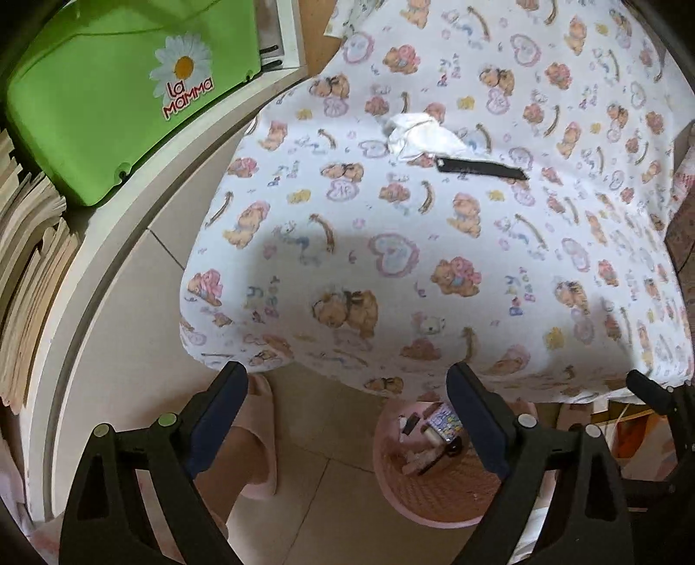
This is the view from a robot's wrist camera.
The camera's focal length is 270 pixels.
So how far away from us is pixel column 537, row 131 in this picture? Give it in centimetres. Answer in a sentence. Answer: The range from the camera to pixel column 537, row 131 is 19.0 cm.
From where the camera sits, does the crumpled white tissue at column 419, row 132 lie nearer than the pink slipper at column 260, row 415? Reply YES or NO. Answer: YES
Depth estimate for the flat black strip at column 482, row 168, please. Give it in centimetres. Answer in a sentence. Answer: Seen from the camera, the flat black strip at column 482, row 168 lies at a depth of 21.2 cm.
quick check: pixel column 172, row 349 or pixel column 222, row 338 closer to cam? Answer in a sentence. Answer: Checking pixel column 172, row 349 against pixel column 222, row 338, the one with less depth is pixel column 222, row 338.
What's the distance between the crumpled white tissue at column 419, row 132 and the flat black strip at column 482, row 168? Give it in centimetres. Answer in a sentence. Answer: The segment joining the crumpled white tissue at column 419, row 132 and the flat black strip at column 482, row 168 has a length of 7.0 cm.
